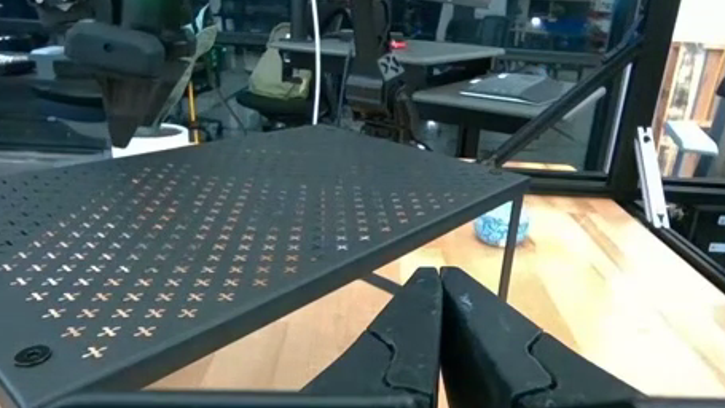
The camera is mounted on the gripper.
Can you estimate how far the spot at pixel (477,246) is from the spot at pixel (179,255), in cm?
~41 centimeters
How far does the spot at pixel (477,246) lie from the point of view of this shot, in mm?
~581 millimeters
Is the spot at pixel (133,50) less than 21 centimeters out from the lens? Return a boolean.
False
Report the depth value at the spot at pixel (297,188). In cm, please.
~32 centimeters
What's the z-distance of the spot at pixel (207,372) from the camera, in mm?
~361 millimeters
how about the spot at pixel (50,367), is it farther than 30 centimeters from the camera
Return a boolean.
False
